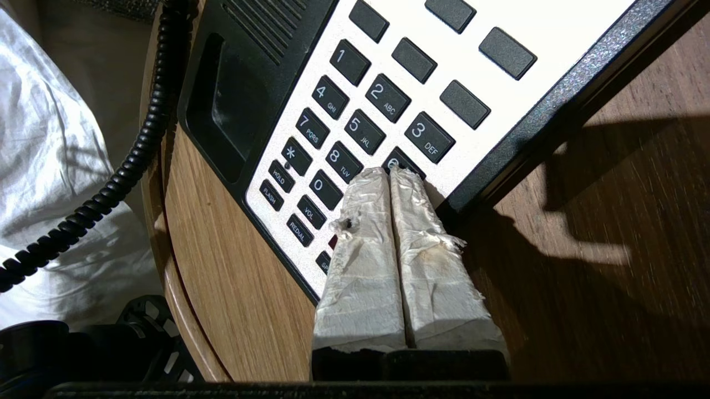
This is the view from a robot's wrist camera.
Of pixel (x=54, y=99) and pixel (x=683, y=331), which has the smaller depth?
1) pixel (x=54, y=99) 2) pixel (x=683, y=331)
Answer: 2) pixel (x=683, y=331)
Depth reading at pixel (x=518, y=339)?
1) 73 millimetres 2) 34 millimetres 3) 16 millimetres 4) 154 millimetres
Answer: 4) 154 millimetres
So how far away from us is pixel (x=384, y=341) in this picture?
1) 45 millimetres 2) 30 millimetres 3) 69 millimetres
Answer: 3) 69 millimetres
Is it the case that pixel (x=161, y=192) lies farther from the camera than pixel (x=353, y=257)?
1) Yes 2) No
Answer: 1) Yes
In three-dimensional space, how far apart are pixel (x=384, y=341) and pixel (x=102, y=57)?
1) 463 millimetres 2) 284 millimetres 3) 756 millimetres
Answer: 1) 463 millimetres
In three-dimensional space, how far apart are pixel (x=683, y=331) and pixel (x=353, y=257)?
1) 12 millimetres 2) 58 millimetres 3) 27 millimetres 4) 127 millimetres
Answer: 4) 127 millimetres
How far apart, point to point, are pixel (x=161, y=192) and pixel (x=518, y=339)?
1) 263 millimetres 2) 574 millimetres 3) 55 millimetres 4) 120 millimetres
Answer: 1) 263 millimetres
